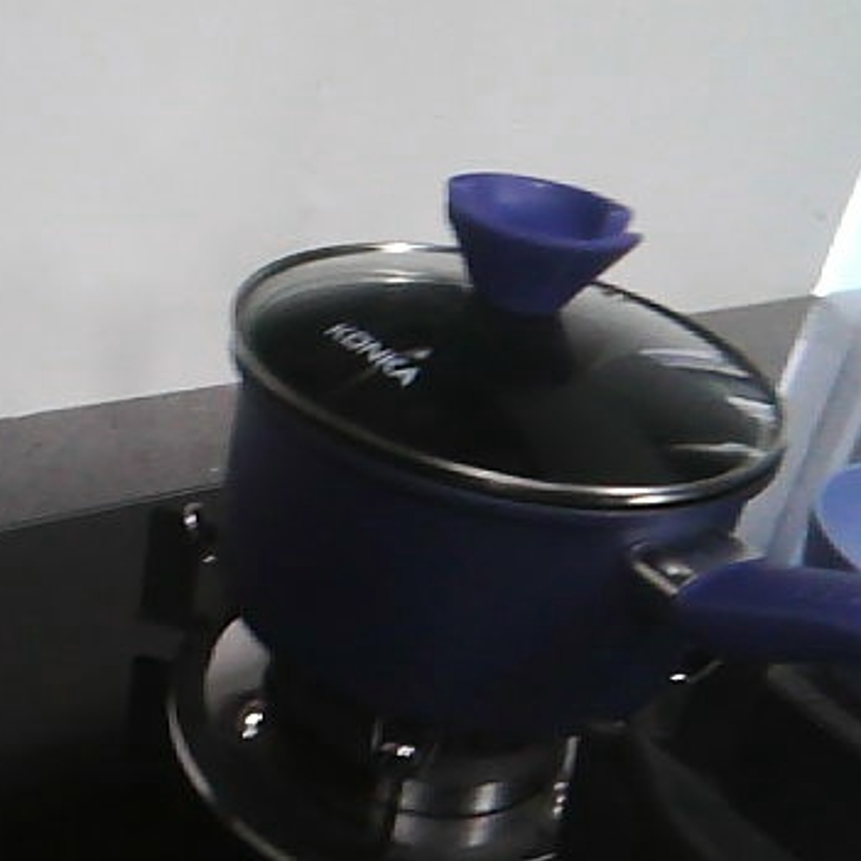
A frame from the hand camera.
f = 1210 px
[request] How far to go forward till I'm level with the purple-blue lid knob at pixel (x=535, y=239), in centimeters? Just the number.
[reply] 22.8
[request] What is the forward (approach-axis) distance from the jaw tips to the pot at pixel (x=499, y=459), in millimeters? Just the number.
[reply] 183
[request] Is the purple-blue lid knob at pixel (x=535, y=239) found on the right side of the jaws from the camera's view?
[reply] yes
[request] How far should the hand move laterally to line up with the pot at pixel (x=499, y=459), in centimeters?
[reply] right: 5.8
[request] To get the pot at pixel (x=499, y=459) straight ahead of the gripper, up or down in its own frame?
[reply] down
